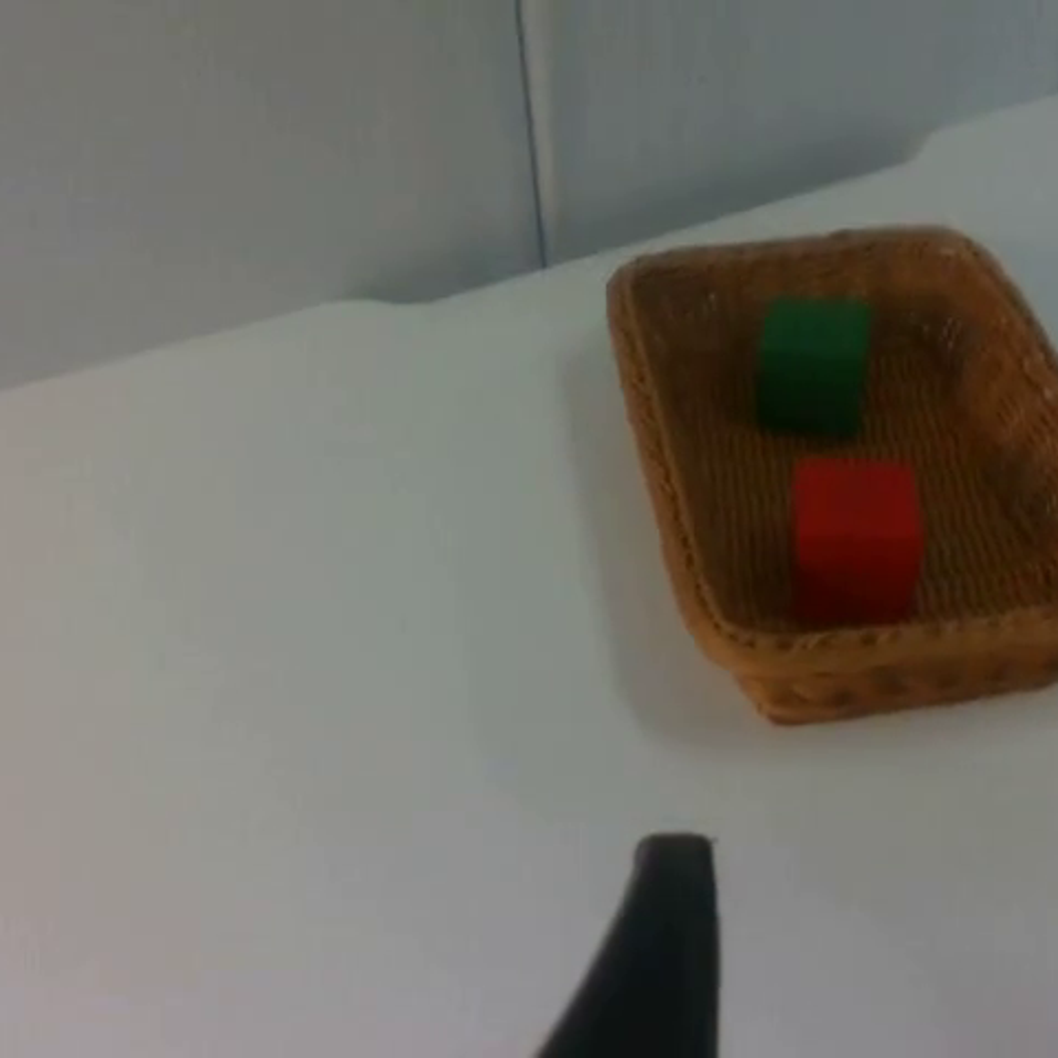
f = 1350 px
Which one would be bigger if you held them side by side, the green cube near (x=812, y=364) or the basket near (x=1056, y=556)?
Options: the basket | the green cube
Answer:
the basket
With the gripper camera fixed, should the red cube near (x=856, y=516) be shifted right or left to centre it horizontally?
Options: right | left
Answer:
left
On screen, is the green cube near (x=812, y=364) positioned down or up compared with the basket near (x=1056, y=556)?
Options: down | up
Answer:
up
